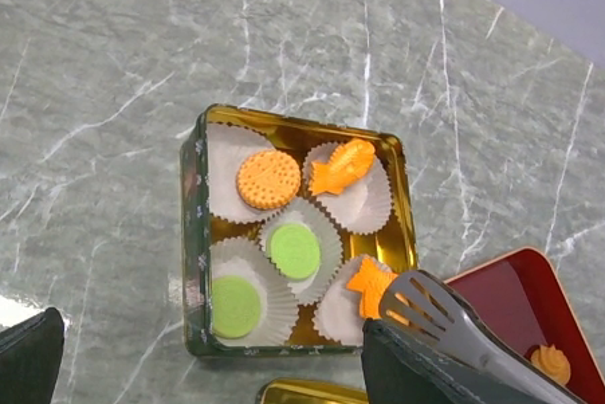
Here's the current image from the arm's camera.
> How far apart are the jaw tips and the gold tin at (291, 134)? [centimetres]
29.2 centimetres
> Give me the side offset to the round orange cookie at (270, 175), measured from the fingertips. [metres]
0.032 metres to the right
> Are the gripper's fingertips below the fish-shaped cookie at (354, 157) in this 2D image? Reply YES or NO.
YES
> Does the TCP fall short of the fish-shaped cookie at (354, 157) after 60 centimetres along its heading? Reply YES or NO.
NO
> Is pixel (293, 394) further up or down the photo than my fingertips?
down
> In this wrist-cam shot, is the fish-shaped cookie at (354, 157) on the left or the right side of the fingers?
right
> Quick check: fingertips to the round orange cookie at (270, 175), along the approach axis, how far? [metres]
0.224 metres
